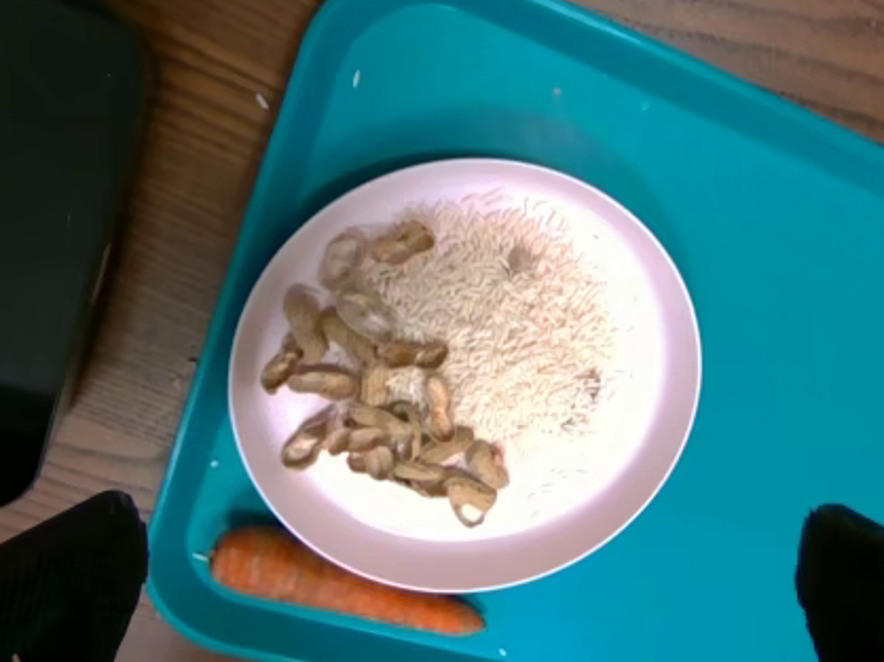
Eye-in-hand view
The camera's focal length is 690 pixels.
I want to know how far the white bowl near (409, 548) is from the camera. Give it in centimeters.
approx. 29.8cm
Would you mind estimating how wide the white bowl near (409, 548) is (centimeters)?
approx. 18.5cm
